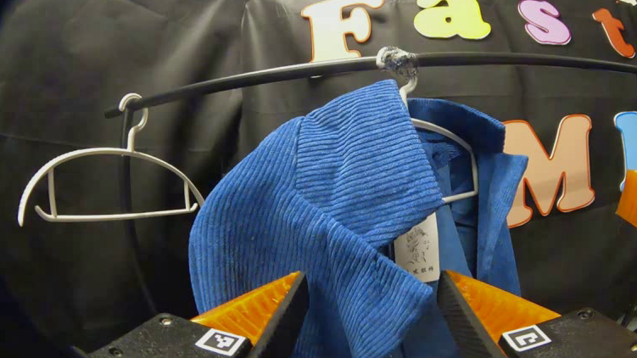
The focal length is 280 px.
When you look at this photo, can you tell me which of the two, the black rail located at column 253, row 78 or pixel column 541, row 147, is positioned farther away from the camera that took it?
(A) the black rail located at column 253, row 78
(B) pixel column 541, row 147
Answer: B
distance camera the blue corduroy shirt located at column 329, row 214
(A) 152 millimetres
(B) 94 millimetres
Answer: A
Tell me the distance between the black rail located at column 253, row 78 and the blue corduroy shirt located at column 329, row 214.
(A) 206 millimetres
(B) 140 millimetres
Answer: A
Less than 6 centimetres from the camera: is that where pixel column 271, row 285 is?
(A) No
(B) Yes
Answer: A
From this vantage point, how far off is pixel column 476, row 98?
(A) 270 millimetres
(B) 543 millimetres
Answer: B
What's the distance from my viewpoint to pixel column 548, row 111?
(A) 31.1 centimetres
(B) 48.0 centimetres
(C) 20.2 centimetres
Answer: B
